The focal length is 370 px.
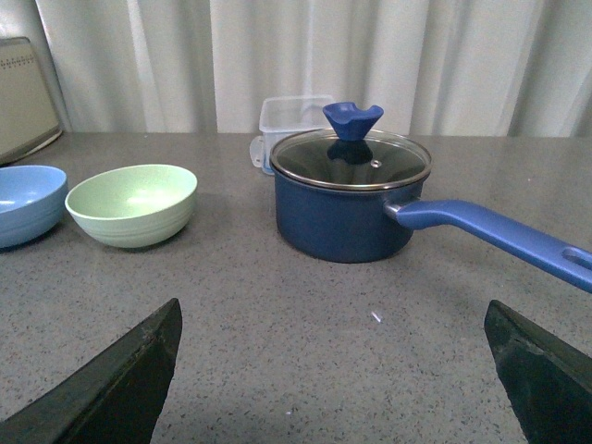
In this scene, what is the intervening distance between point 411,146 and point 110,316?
338 mm

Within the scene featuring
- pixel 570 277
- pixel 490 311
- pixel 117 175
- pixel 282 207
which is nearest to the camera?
pixel 490 311

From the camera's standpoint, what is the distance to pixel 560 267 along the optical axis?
21.7 centimetres

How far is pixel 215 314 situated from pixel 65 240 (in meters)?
0.225

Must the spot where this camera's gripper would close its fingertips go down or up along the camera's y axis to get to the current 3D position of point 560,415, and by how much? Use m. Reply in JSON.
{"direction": "down", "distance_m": 0.017}

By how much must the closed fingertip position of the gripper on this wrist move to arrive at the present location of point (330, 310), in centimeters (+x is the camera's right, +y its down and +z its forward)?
(2.2, 5.0, 21.9)

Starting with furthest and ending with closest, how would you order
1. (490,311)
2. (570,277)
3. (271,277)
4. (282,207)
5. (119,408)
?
1. (282,207)
2. (271,277)
3. (570,277)
4. (490,311)
5. (119,408)

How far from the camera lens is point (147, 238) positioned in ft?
1.222

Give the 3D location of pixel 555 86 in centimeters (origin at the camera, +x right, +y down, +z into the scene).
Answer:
(50.8, -27.5, 71.5)

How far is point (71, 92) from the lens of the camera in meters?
0.718

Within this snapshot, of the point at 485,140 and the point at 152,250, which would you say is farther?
the point at 485,140

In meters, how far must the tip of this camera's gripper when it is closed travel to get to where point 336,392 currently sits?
0.177

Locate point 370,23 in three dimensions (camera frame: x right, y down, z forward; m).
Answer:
(0.136, -0.371, 0.669)

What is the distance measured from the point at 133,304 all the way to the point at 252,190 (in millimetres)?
250

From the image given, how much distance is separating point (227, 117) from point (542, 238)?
63.4 cm

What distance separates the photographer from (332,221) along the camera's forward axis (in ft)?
1.142

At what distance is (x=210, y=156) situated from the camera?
2.104 ft

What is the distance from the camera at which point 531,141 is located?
0.711 m

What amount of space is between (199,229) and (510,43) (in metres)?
0.642

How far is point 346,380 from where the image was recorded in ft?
0.850

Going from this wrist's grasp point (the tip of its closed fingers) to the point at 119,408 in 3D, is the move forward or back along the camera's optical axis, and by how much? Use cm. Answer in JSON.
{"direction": "back", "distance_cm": 2.9}

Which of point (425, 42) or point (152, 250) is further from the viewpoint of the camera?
point (425, 42)

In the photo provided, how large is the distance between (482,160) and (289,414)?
22.02 inches

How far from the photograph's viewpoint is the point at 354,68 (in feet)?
2.325

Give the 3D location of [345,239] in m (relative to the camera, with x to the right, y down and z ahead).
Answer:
(0.047, 0.012, 0.357)

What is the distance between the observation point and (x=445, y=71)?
0.709 meters

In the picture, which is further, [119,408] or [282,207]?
[282,207]
